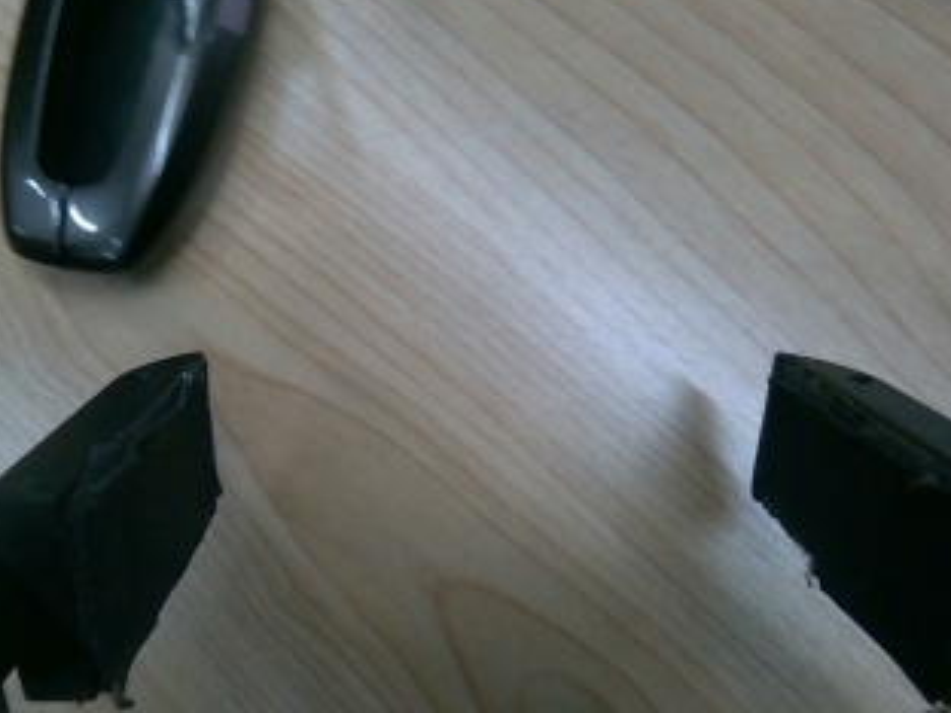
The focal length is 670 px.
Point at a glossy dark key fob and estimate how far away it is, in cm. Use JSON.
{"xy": [129, 53], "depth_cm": 11.1}
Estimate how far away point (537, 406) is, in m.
0.115
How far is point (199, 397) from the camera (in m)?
0.087
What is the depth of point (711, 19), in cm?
12.5
